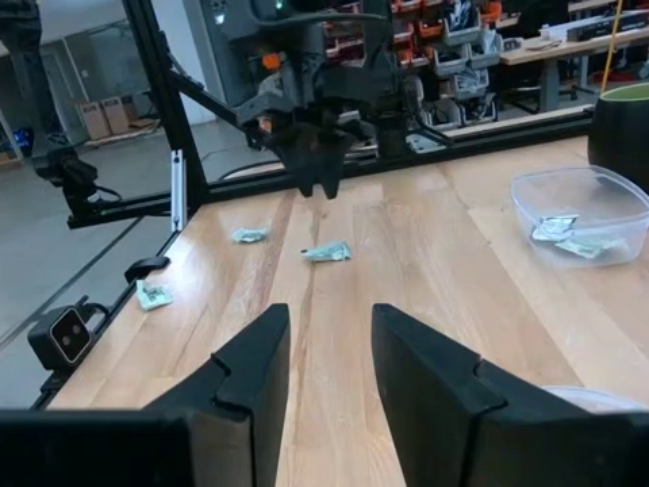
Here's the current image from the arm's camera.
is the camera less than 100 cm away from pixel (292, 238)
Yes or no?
Yes.
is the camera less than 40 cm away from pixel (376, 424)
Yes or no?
Yes.
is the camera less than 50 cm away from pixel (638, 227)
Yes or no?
Yes.
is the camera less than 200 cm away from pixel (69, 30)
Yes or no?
No.
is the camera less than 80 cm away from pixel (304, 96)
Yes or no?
Yes.
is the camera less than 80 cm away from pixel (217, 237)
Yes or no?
Yes.
